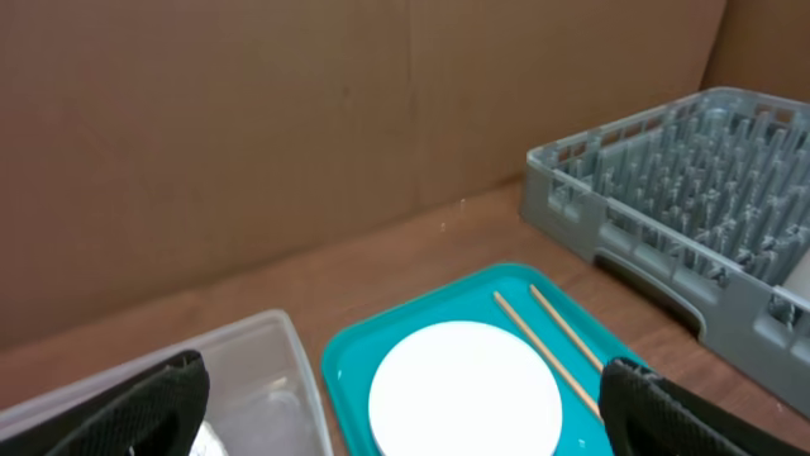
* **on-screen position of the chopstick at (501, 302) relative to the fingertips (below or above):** above
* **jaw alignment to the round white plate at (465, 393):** 6.2 cm to the right, 26.8 cm down
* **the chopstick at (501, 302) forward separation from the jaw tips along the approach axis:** 35.6 cm
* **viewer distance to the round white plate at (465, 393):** 42.5 cm
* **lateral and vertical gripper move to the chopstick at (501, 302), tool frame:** 12.1 cm to the right, 23.9 cm down
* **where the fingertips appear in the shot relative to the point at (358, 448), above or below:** above
